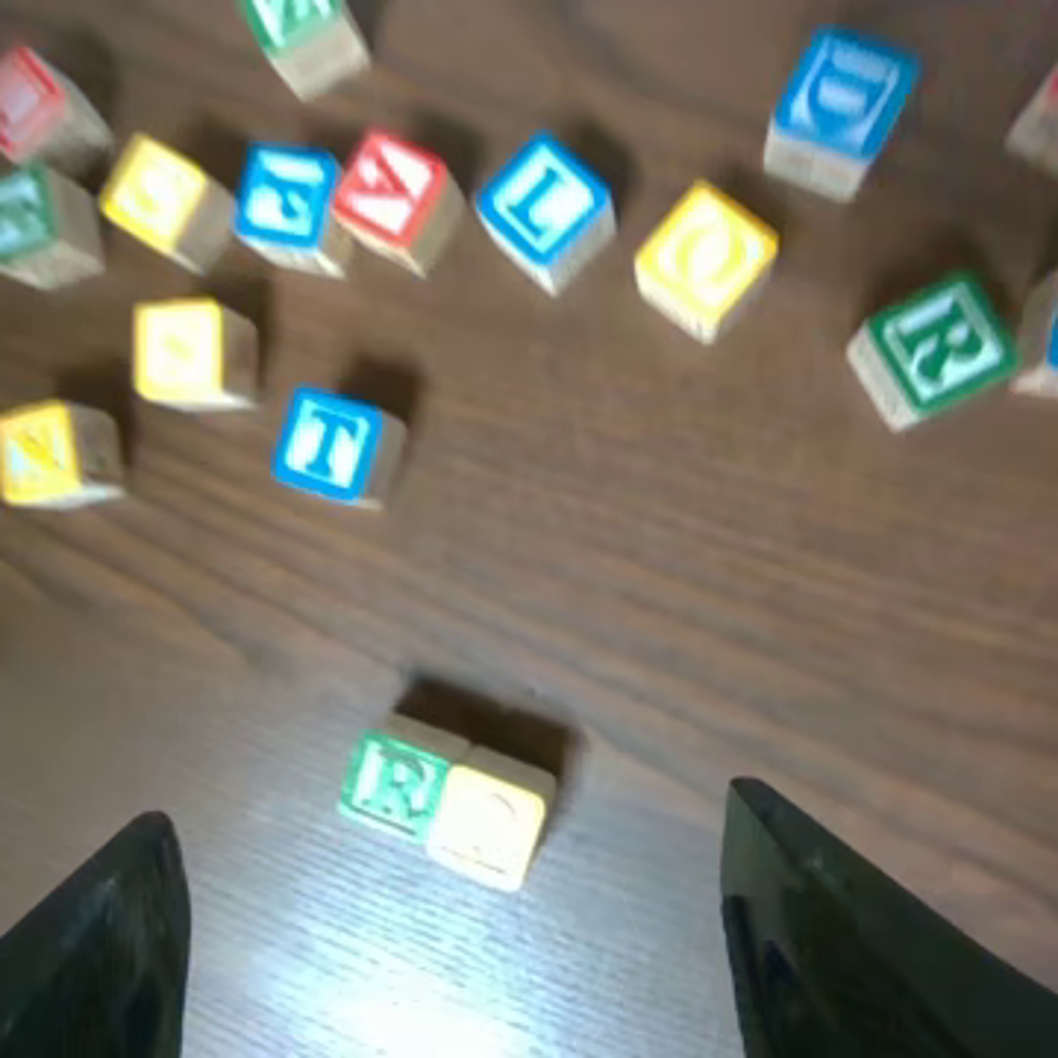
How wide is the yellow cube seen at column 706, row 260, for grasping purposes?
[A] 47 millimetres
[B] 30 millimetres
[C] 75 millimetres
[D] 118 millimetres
[B]
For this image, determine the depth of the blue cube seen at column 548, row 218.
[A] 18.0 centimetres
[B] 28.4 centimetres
[B]
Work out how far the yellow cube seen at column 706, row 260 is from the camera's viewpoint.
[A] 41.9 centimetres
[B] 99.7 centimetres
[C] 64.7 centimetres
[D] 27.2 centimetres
[D]
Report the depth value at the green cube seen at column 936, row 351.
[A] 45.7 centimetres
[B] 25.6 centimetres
[B]
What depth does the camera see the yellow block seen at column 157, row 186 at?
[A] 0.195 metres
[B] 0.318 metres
[B]
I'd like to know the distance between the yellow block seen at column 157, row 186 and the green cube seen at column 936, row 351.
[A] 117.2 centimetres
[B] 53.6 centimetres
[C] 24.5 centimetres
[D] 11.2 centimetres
[C]
